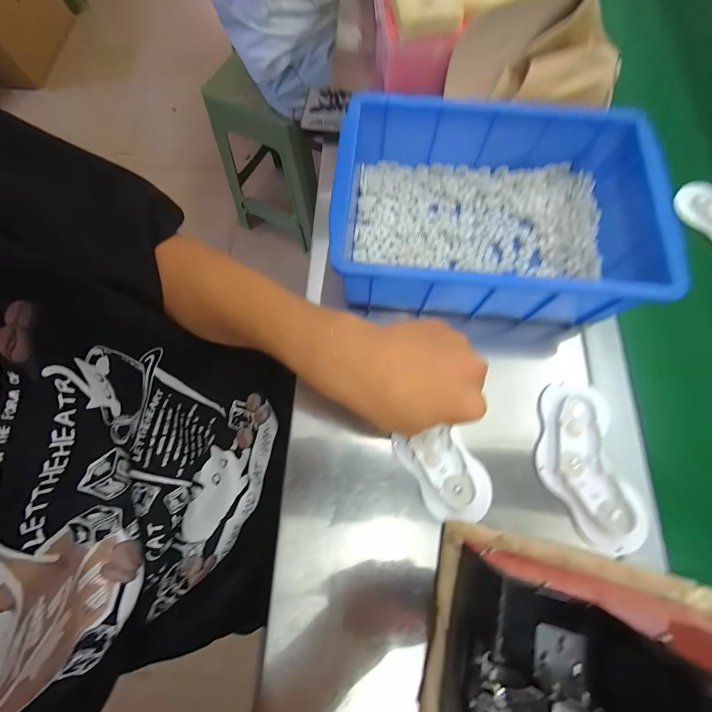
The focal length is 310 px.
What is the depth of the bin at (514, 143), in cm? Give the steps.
Edge pixels: (329, 208), (683, 231)
Real span ≈ 36.5 cm
Span in pixels = sqrt((683 - 329)^2 + (231 - 208)^2) = 355 px
Depth = focal length * real span / span in pixels = 310 * 36.5 / 355 = 31.9 cm
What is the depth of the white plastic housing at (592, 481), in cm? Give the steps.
Edge pixels: (551, 384), (617, 557)
Real span ≈ 17.2 cm
Span in pixels = sqrt((617 - 551)^2 + (557 - 384)^2) = 185 px
Depth = focal length * real span / span in pixels = 310 * 17.2 / 185 = 28.8 cm
